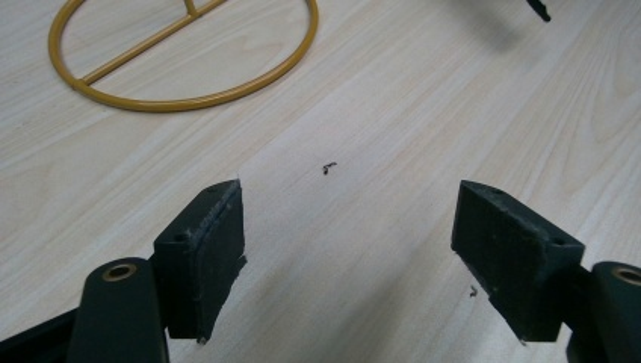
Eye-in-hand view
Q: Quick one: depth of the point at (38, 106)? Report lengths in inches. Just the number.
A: 6.7
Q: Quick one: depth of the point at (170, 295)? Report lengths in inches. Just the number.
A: 2.7
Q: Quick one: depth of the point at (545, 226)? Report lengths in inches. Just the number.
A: 2.8
